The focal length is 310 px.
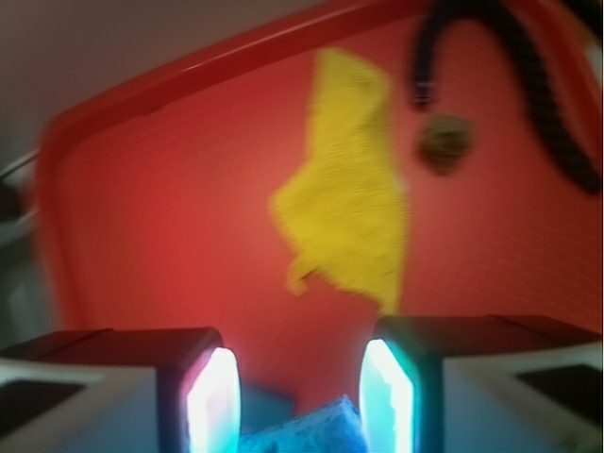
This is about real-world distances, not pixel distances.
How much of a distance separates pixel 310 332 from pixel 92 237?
0.578 feet

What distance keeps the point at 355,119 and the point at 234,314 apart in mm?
150

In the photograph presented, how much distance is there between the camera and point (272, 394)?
20.6cm

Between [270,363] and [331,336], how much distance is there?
0.05 m

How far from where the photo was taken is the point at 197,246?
217 millimetres

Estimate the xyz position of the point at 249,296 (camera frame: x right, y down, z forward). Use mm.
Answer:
(-25, 45, 211)

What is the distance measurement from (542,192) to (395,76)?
0.12 m

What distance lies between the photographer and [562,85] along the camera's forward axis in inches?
7.32

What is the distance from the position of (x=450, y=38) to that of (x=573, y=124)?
3.90 inches

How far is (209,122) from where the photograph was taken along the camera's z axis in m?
0.22

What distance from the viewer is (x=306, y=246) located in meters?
0.20

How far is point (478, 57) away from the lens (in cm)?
19.4

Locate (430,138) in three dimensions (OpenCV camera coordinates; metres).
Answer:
(0.090, -0.058, 0.191)

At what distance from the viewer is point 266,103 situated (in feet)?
0.70

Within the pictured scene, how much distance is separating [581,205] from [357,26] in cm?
18.8

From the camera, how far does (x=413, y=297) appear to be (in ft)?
0.64

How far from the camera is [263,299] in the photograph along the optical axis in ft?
0.69

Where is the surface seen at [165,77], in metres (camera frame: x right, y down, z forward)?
(-0.087, -0.110, 0.218)
